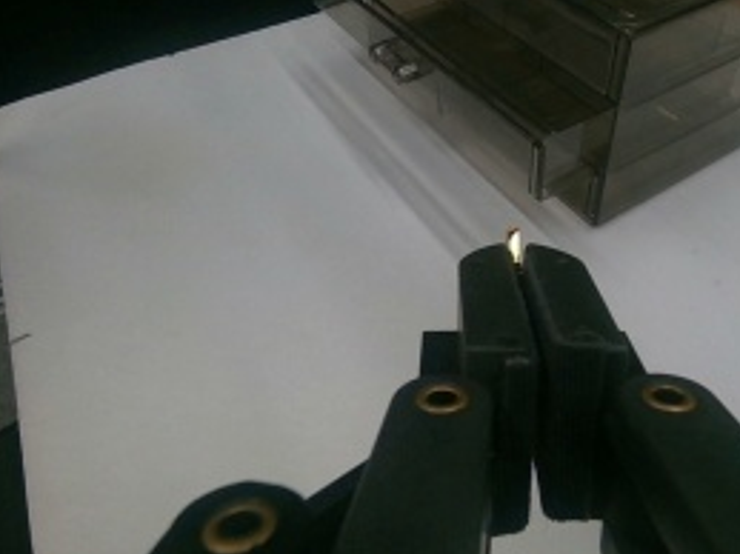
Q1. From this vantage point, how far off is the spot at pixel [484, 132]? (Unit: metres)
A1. Its depth is about 0.283 m.

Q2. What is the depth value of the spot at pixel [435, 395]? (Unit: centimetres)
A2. 7.2 cm.

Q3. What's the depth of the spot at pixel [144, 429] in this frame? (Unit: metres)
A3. The depth is 0.263 m.

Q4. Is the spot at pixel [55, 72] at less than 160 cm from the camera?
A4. Yep

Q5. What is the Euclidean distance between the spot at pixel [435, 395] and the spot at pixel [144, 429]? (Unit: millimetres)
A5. That's roughly 220 mm.

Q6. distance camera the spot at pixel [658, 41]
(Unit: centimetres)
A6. Close to 23.1 cm.

